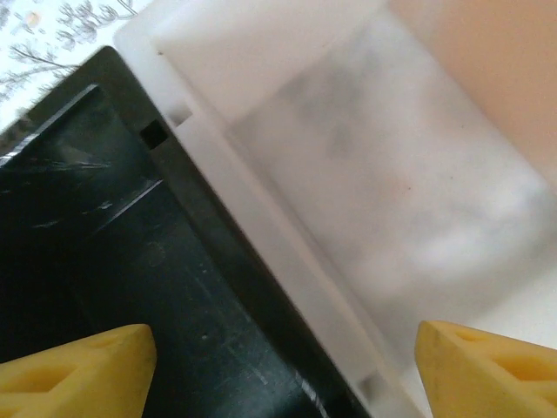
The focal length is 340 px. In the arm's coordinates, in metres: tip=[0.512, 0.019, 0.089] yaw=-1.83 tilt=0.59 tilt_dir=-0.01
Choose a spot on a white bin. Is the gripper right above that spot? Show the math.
White bin: at (374, 166)
Where the gripper would land: (285, 338)
Error right in the image ≈ 0.034 m
Error up in the image ≈ 0.064 m
Image right, in the arm's axes = (cos(yaw), sin(yaw)) = (cos(-1.83), sin(-1.83)) = (-0.256, -0.967)
Image up, in the arm's axes = (-sin(yaw), cos(yaw)) = (0.967, -0.256)
Move = error right × image right + error up × image up = 0.034 × (-0.256, -0.967) + 0.064 × (0.967, -0.256) = (0.053, -0.049) m
Target = tip + move = (0.512, 0.019) + (0.053, -0.049) = (0.565, -0.030) m
Distance to move = √(0.053² + (-0.049)²) = 0.072 m
Lined up (within 0.02 m)? 0.072 ≥ 0.02, so no
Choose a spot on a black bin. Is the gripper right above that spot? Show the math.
Black bin: at (97, 262)
Where the gripper would land: (285, 338)
Error right in the image ≈ -0.113 m
Error up in the image ≈ 0.019 m
Image right, in the arm's axes = (cos(yaw), sin(yaw)) = (cos(-1.83), sin(-1.83)) = (-0.256, -0.967)
Image up, in the arm's axes = (-sin(yaw), cos(yaw)) = (0.967, -0.256)
Move = error right × image right + error up × image up = -0.113 × (-0.256, -0.967) + 0.019 × (0.967, -0.256) = (0.047, 0.104) m
Target = tip + move = (0.512, 0.019) + (0.047, 0.104) = (0.559, 0.123) m
Distance to move = √(0.047² + 0.104²) = 0.114 m
Lined up (within 0.02 m)? 0.114 ≥ 0.02, so no
